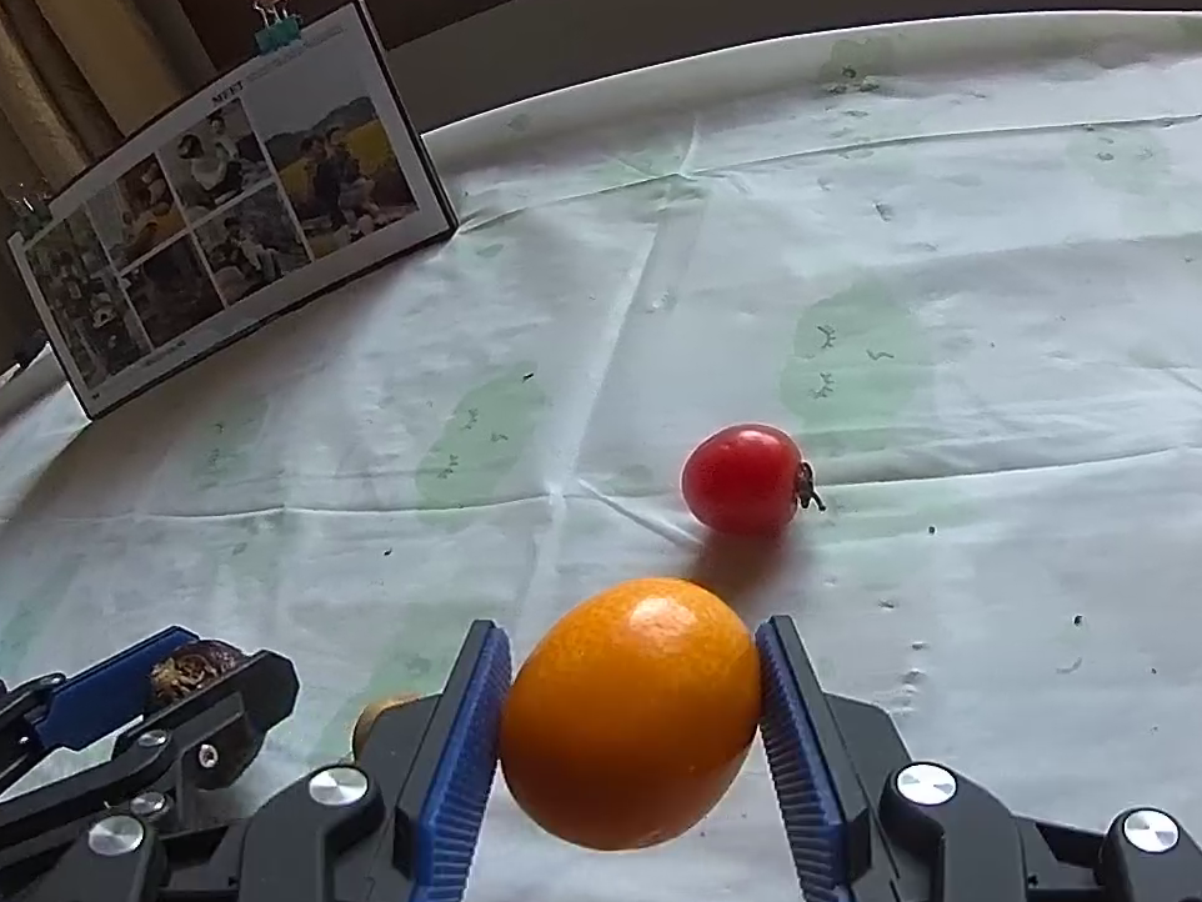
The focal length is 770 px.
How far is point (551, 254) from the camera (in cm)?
33.1
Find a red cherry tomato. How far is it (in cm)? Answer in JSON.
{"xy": [742, 479], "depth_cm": 17.6}
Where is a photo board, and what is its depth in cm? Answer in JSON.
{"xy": [228, 208], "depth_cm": 38.2}
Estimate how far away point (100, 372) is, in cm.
41.9
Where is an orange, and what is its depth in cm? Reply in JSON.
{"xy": [634, 713], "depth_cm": 9.9}
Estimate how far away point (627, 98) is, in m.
0.408
